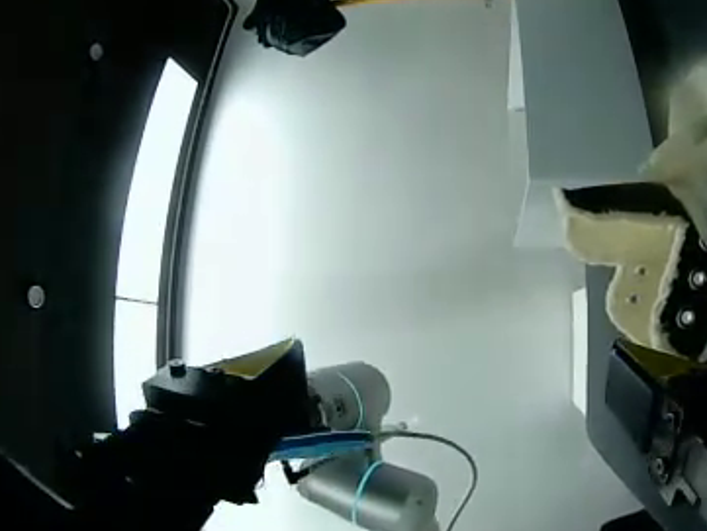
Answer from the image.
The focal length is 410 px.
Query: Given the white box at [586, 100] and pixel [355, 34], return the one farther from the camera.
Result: pixel [355, 34]
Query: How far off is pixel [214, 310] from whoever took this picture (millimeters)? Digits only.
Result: 1986
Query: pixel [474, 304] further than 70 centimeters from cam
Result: Yes.
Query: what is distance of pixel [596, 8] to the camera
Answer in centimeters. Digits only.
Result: 37.1
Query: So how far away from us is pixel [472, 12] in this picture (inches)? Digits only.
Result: 68.1
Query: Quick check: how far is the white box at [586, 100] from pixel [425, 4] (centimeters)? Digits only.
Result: 187.6
